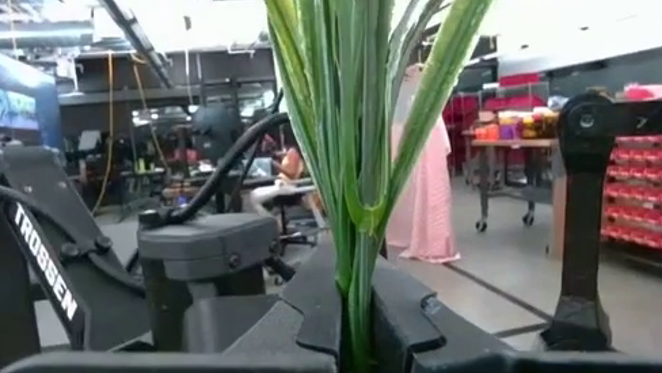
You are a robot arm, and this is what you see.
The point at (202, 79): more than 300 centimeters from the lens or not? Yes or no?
Yes.

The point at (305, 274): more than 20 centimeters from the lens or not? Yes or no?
No.

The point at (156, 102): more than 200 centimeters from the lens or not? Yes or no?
Yes.

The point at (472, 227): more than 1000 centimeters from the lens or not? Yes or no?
No.

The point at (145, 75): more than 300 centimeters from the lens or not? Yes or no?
Yes.

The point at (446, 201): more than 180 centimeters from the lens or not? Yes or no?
Yes.

